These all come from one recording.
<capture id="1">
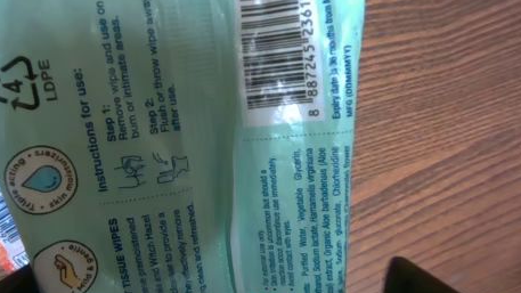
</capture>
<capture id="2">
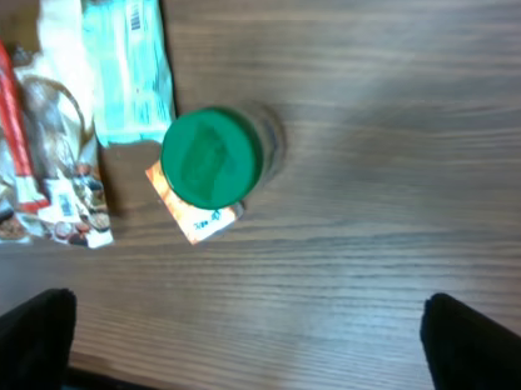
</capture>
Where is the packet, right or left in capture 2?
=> Left.
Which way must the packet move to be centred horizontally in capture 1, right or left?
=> Right.
